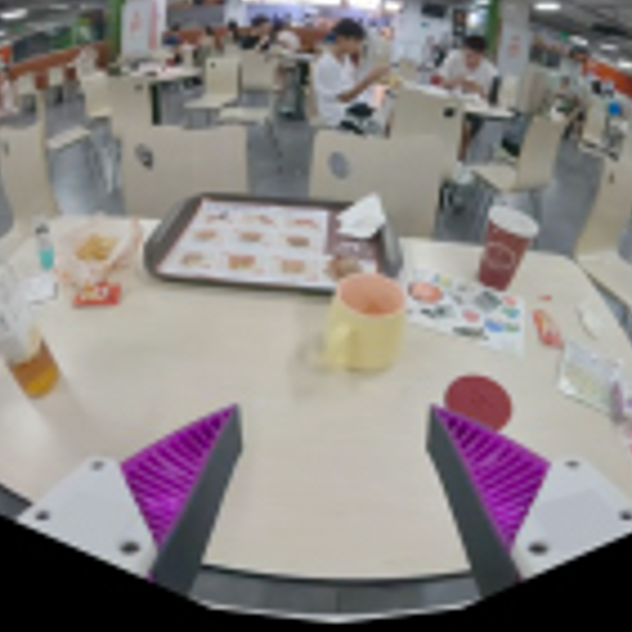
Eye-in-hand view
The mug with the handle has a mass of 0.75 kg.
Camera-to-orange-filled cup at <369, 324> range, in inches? About 17.0 in from the camera.
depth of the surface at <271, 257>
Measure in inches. 25.5 in from the camera.
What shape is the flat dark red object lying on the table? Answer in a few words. Round, like a disc.
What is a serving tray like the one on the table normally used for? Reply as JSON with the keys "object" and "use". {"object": "serving tray", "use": "carrying food and drinks"}
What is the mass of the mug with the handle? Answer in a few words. 0.75 kg
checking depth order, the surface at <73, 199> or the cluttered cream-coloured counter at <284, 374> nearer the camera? The cluttered cream-coloured counter at <284, 374>, it seems.
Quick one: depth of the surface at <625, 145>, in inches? Somewhere near 98.6 in.
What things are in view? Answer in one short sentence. A table holds a tray, a mug, a paper cup, a drink, a coaster and some wrappers, with chairs and people behind.
